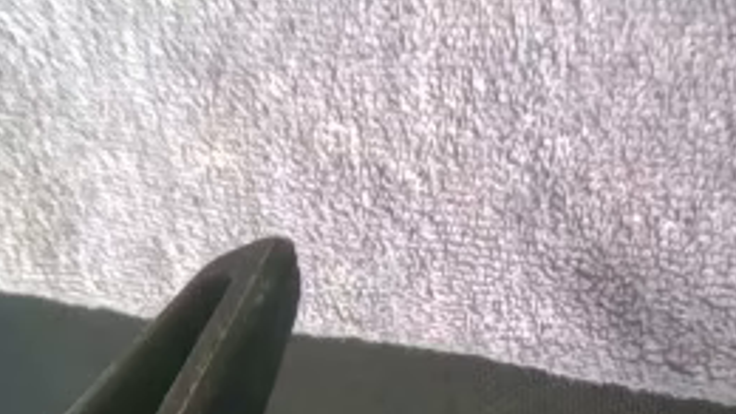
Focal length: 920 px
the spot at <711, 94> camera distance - 14 cm.
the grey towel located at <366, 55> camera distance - 18 cm.
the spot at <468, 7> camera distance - 16 cm.
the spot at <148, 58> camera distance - 21 cm.
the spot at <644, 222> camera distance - 15 cm.
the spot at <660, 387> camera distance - 16 cm.
